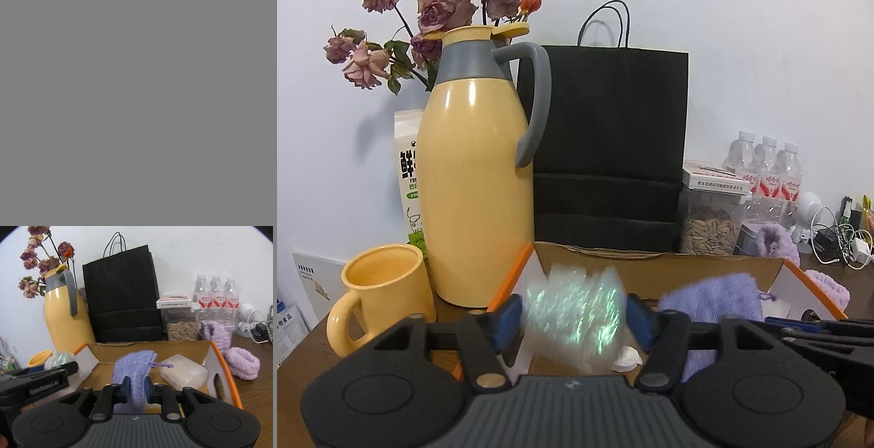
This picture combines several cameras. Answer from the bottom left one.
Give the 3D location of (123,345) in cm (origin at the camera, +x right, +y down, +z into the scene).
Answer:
(-3.4, -0.9, 30.9)

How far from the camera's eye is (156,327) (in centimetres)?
39.8

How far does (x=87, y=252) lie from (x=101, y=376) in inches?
20.41

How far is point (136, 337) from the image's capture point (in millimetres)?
433

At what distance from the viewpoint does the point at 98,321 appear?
0.444 meters

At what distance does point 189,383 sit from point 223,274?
0.446 metres

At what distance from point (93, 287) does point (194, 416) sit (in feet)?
1.495

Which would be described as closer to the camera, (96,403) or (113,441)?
(113,441)

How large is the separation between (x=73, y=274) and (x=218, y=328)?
621mm

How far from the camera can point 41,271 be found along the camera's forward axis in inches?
10.86

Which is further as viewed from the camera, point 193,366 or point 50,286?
point 50,286

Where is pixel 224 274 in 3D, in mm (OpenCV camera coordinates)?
(339, -289, 338)

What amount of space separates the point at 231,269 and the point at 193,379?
46.6cm

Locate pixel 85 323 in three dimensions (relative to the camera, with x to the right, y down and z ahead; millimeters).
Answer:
(-149, -75, 343)

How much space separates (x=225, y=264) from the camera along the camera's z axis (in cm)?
31.5

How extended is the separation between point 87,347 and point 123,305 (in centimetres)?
17.5

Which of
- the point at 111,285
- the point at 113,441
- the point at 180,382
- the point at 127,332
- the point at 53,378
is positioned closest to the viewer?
the point at 113,441

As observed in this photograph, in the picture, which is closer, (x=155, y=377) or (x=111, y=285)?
(x=155, y=377)

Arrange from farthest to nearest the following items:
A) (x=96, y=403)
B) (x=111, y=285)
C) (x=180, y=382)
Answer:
(x=111, y=285) > (x=180, y=382) > (x=96, y=403)

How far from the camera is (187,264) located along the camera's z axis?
0.365 meters

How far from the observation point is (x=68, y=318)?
0.294 metres

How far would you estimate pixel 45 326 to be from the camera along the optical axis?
2.196 feet

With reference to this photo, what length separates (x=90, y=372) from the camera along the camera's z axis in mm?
322
